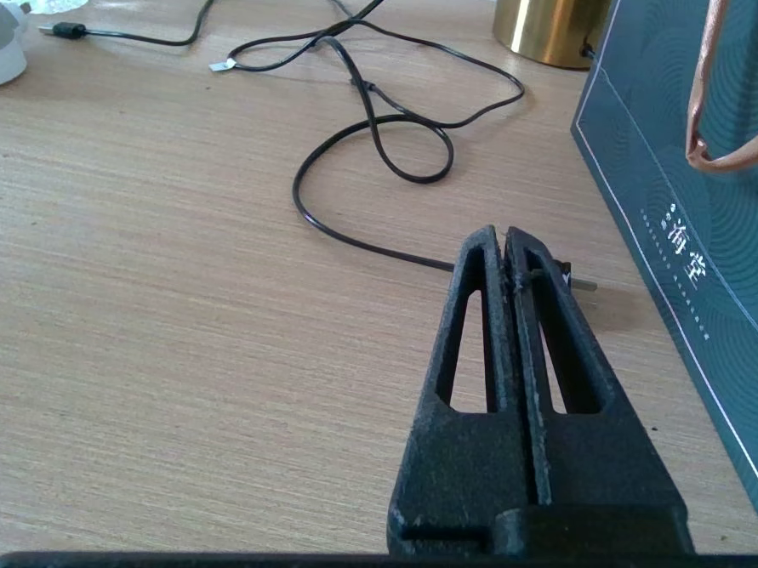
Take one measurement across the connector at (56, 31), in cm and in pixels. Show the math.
Actual size ≈ 3.8 cm
Edges: (39, 31), (87, 31)
Size in pixels = 87 − 39 = 48 px
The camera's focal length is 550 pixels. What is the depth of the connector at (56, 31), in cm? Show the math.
Depth = focal length × actual size / size in pixels = 550 × 3.8 / 48 = 43.5 cm
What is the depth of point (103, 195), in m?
0.315
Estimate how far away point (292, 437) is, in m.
0.231
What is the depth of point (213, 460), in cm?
22.1
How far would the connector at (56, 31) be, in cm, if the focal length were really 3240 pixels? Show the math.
Depth = focal length × actual size / size in pixels = 3240 × 3.8 / 48 = 256.5 cm
